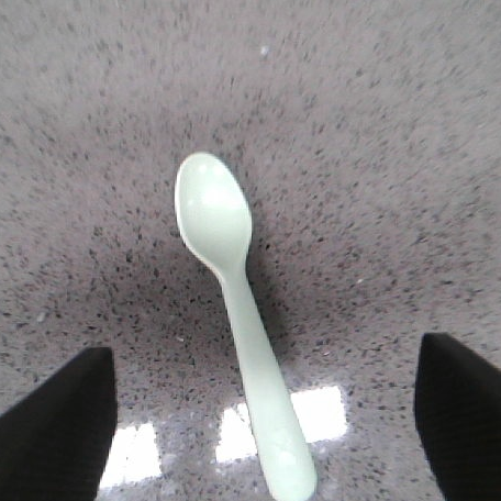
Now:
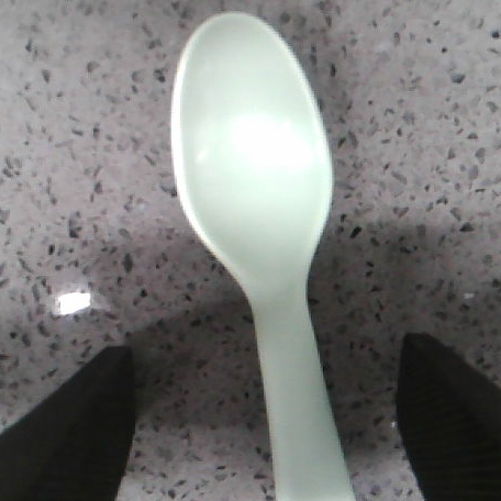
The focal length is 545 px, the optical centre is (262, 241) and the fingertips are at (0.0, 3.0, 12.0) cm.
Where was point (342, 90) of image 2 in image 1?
[252, 182]
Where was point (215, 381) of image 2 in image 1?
[205, 330]
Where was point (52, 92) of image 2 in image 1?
[116, 195]
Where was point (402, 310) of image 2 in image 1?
[296, 283]
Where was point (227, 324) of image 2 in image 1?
[209, 299]
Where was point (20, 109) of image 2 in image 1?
[101, 204]
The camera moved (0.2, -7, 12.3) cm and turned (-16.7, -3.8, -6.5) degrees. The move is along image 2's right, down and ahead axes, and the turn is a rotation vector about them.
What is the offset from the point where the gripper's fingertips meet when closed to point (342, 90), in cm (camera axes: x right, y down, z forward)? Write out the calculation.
In image 1: (252, 182)
Lens distortion: small
Corrected for the turn = (252, 182) rotated by (16.7, 3.8, 6.5) degrees = (306, 12)
Disparity in y = 12 - 90 = -78 px
Pixels from centre = 12 - 241 = -229 px
Depth = (focal length * move down - pixels from centre * move ahead) / disparity = (545 * (-7) - (-229) * 12.3) / (-78) = (-3815 - (-2816.7)) / (-78) = -998.3 / (-78) = 12.8 cm
Right of the camera = (x - centre x) * depth / focal length = (342 - 262) * 12.8 / 545 = 1.9 cm
Down from the camera = (y - centre y) * depth / focal length = (90 - 241) * 12.8 / 545 = -3.5 cm
Offset = (right, down, depth) - fingertips = (1.9, -3.5, 12.8) - (0.0, 3.0, 12.0) = (1.9, -6.5, 0.8) cm
If I closed now, would that point be between the fingertips? no
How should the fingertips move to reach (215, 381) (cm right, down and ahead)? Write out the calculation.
In image 1: (205, 330)
Lens distortion: small
Corrected for the turn = (205, 330) rotated by (16.7, 3.8, 6.5) degrees = (241, 165)
Disparity in y = 165 - 381 = -216 px
Pixels from centre = 165 - 241 = -76 px
Depth = (focal length * move down - pixels from centre * move ahead) / disparity = (545 * (-7) - (-76) * 12.3) / (-216) = (-3815 - (-934.8)) / (-216) = -2880.2 / (-216) = 13.3 cm
Right of the camera = (x - centre x) * depth / focal length = (215 - 262) * 13.3 / 545 = -1.1 cm
Down from the camera = (y - centre y) * depth / focal length = (381 - 241) * 13.3 / 545 = 3.4 cm
Offset = (right, down, depth) - fingertips = (-1.1, 3.4, 13.3) - (0.0, 3.0, 12.0) = (-1.1, 0.4, 1.3) cm
If I closed now, would that point be between the fingertips? maybe
